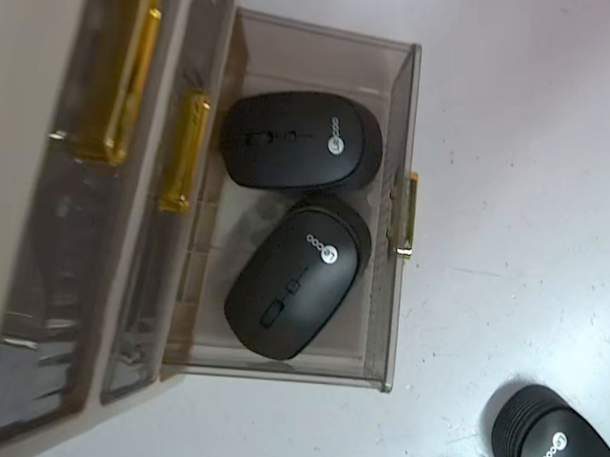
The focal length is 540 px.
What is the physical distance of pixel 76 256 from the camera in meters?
0.168

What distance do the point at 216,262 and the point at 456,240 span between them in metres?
0.160

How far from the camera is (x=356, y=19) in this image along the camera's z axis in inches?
15.48

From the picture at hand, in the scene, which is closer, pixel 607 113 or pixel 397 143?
pixel 397 143

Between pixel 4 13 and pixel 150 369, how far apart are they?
0.170m

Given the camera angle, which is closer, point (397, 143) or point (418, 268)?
point (397, 143)

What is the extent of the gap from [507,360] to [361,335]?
0.102 metres

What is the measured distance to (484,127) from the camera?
380 mm

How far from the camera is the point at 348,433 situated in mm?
350

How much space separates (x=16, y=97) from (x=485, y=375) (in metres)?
0.315

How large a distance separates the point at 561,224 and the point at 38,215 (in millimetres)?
334

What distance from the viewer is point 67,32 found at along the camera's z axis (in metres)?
0.138

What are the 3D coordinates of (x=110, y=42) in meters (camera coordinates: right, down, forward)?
(-0.051, -0.048, 0.160)

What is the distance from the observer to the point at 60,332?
0.546 ft

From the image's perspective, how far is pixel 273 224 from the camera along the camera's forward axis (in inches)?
14.35

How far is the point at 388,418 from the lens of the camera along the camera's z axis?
0.351 m

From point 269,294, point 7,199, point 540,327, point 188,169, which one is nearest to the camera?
point 7,199

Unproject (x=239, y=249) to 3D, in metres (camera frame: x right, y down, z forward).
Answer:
(-0.038, 0.012, 0.363)

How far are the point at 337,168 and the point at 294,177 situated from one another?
0.027m

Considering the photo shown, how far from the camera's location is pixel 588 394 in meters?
0.350

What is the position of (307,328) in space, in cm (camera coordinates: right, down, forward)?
(0.5, 5.5, 32.6)

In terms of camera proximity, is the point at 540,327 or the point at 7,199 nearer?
the point at 7,199

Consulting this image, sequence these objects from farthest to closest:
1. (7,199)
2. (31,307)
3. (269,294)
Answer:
(269,294)
(31,307)
(7,199)
